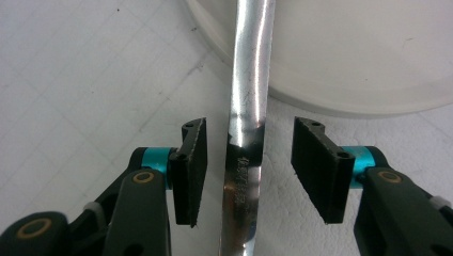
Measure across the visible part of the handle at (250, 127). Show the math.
Actual size: about 1.4 cm
Endpoints: (228, 126), (264, 129)
Size in the image = sqrt((264 - 228)^2 + (129 - 126)^2) = 36 px
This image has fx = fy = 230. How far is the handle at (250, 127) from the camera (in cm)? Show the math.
Depth = focal length * actual size / size in the image = 230 * 1.4 / 36 = 8.9 cm
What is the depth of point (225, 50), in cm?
11.9
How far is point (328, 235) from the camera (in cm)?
12.0
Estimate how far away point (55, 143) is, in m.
0.13
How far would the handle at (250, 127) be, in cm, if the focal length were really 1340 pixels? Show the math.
Depth = focal length * actual size / size in the image = 1340 * 1.4 / 36 = 52.1 cm
